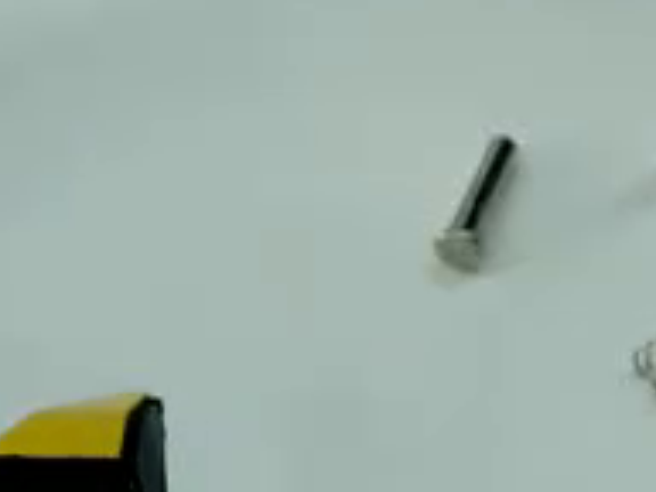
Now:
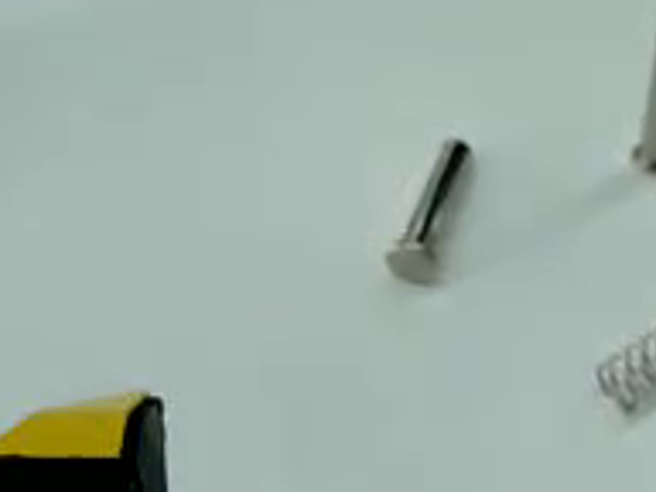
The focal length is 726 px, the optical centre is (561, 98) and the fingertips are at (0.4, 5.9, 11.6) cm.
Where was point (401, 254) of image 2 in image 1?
[448, 242]
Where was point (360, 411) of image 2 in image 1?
[400, 393]
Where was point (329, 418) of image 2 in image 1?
[368, 399]
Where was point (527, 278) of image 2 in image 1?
[567, 270]
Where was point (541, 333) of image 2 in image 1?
[576, 323]
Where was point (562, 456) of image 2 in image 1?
[595, 438]
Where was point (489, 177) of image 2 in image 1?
[534, 172]
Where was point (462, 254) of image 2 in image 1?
[507, 245]
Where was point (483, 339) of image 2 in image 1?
[520, 329]
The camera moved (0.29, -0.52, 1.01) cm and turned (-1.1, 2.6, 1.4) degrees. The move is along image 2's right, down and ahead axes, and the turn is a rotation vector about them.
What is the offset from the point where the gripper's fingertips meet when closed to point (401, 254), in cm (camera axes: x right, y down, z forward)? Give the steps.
Same point in image 1: (448, 242)
Lens distortion: too large to triangulate
Estimated depth ~ 21.6 cm
Right of the camera ~ -4.9 cm
Down from the camera ~ 4.8 cm
Offset = (right, down, depth) - fingertips = (-4.9, 4.8, 21.6) - (0.4, 5.9, 11.6) = (-5.3, -1.1, 10.0) cm
Would closing now pinch that exact spot? no
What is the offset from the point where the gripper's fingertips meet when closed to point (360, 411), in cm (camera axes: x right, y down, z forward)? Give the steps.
Same point in image 1: (400, 393)
Lens distortion: too large to triangulate
Estimated depth ~ 18.1 cm
Right of the camera ~ -5.5 cm
Down from the camera ~ 8.6 cm
Offset = (right, down, depth) - fingertips = (-5.5, 8.6, 18.1) - (0.4, 5.9, 11.6) = (-5.9, 2.7, 6.5) cm
Would closing now pinch that exact spot? no
